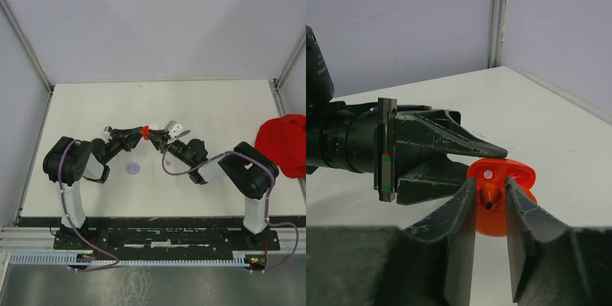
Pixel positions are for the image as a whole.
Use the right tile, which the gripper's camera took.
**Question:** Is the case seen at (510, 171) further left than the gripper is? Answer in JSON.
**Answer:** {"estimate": false}

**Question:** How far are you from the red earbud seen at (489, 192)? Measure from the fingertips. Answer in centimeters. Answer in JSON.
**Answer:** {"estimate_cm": 1.4}

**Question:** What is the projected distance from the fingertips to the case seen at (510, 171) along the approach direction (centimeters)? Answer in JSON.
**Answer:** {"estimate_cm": 1.7}

